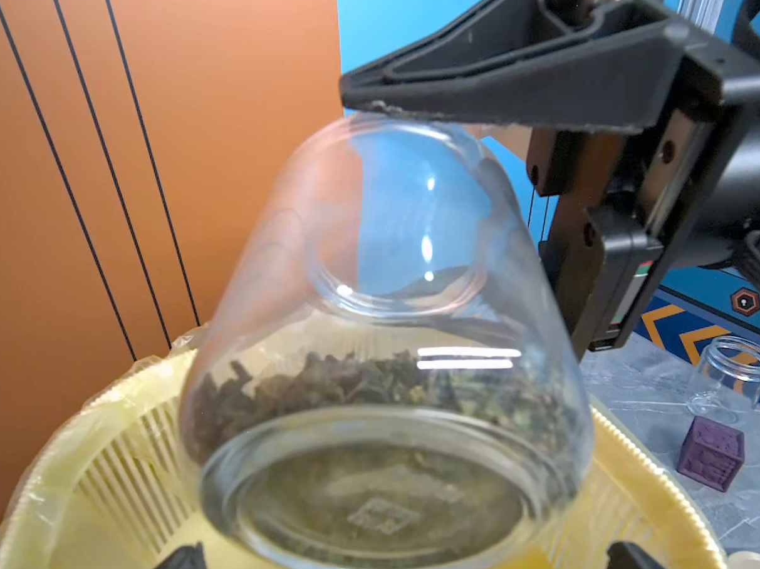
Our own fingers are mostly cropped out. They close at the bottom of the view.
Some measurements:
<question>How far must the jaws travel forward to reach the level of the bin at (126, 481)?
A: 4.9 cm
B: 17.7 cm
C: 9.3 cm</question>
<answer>C</answer>
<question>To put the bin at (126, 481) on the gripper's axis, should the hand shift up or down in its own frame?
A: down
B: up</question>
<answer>A</answer>
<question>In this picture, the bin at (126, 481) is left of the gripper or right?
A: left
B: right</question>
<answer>A</answer>
